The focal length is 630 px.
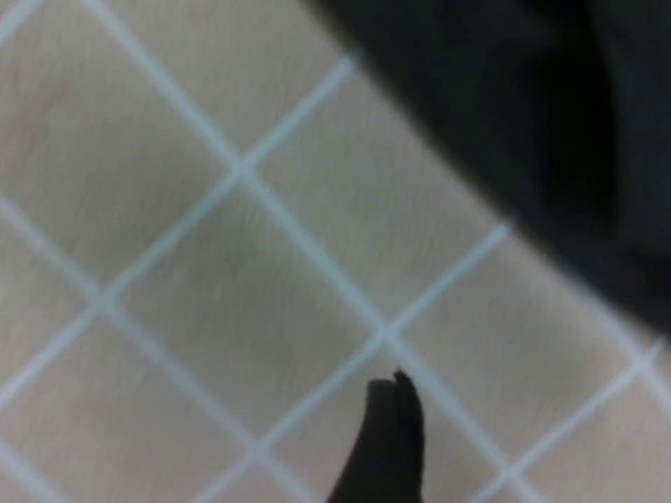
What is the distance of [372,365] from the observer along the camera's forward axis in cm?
15.1

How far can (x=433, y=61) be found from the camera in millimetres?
137

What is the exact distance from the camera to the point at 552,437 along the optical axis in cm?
15.9

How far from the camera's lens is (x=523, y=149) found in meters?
0.142

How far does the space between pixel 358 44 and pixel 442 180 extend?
0.114ft

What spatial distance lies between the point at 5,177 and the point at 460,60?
9.9 cm

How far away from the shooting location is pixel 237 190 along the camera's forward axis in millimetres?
139

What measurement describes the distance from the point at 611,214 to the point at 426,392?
0.060m

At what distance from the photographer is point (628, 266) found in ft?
0.493

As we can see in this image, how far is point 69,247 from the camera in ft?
0.452

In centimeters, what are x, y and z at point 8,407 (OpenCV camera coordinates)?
(-7.4, 3.6, 14.4)

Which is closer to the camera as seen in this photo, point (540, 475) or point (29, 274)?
point (29, 274)

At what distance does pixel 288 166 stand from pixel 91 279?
0.050 meters

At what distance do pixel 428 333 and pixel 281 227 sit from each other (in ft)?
0.141

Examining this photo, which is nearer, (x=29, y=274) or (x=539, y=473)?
(x=29, y=274)

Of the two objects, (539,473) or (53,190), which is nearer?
(53,190)

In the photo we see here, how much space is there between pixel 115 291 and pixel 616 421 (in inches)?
4.96

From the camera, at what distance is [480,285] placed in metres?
0.149

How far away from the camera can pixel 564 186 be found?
0.144 metres

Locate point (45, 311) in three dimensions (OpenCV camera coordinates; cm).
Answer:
(-6.4, 1.3, 14.0)

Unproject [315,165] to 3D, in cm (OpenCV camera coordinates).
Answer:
(-0.4, -1.9, 13.9)
